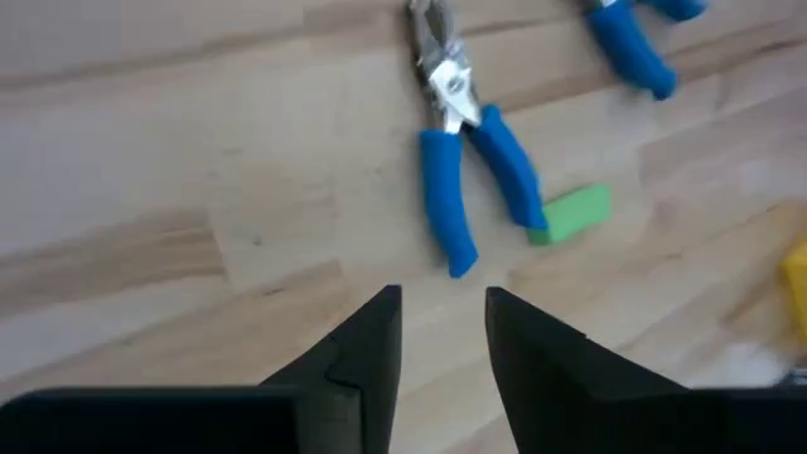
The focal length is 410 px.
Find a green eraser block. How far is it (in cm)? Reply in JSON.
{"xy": [578, 209], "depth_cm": 24.5}
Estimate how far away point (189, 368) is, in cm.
17.3
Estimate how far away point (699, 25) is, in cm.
28.0
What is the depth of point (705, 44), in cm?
28.6
